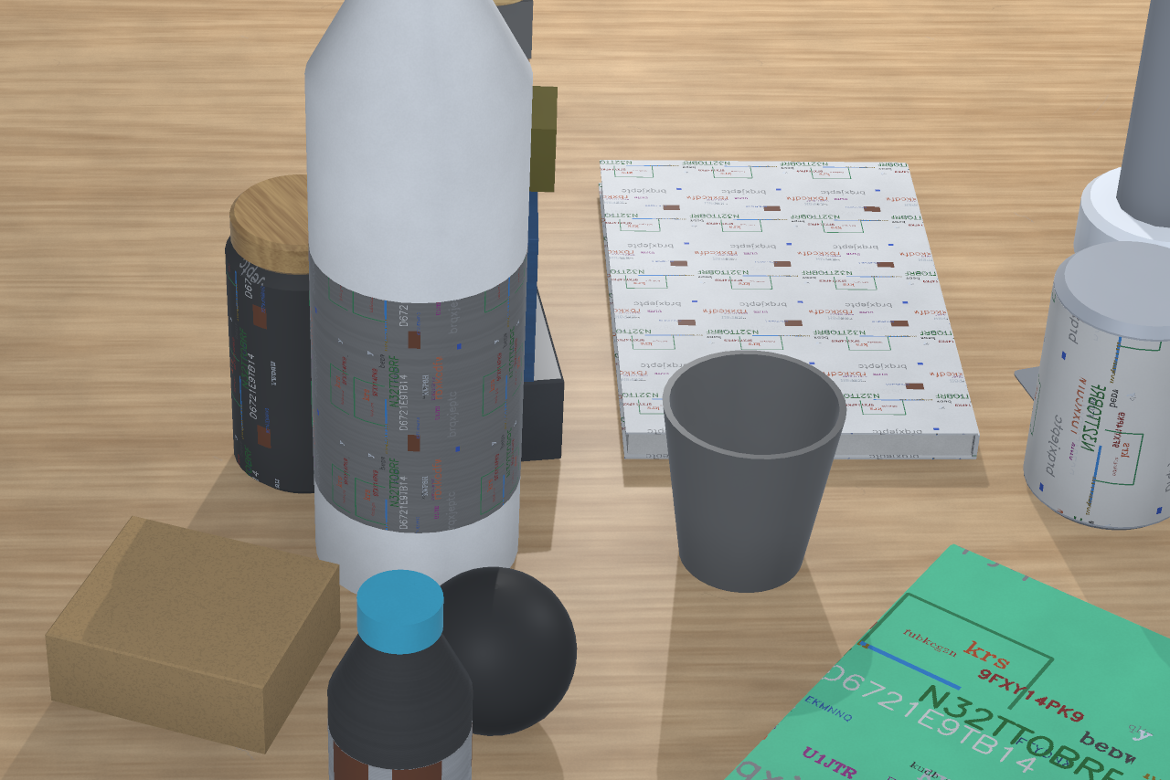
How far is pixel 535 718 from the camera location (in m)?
1.10

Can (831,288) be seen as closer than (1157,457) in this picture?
No

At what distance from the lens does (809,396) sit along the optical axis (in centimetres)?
119.9

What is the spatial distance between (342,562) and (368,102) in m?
0.23

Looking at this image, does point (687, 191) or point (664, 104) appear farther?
point (664, 104)

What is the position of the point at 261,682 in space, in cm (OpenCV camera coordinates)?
(-12.5, 11.4, 108.8)

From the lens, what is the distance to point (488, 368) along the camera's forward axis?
3.692 ft

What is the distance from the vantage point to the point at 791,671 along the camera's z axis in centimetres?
116.0

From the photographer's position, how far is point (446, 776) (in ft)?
3.26

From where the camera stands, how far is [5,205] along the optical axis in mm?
1425

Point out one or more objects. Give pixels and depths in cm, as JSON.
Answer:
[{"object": "bottle", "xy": [399, 689], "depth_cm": 97.1}, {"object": "can", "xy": [1105, 390], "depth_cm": 119.9}]

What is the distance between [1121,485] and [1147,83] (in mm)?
231

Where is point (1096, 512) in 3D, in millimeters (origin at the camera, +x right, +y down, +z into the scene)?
(225, 54, 1235)

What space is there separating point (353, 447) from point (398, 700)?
0.19 m

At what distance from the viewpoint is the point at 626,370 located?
1.30 meters

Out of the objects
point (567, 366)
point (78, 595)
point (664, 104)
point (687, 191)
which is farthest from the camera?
point (664, 104)

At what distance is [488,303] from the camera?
110.6cm

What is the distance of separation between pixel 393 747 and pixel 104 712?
0.629ft
